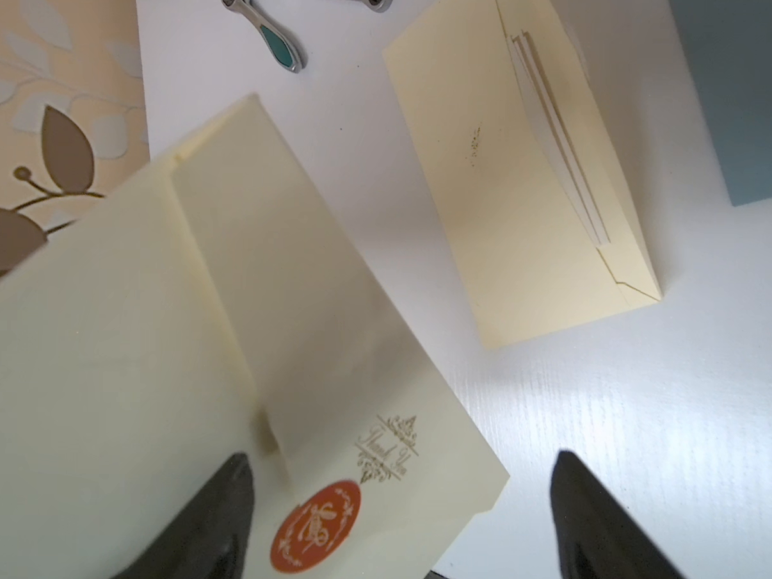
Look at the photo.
To start with the rightmost of the two items in the image, which should the arm pick up, the cream envelope seen at (71, 424) or the orange seal seen at (316, 524)?
The orange seal.
To push the cream envelope seen at (71, 424) out of the shot without it ever being centred, should the camera turn right or left?
Right.
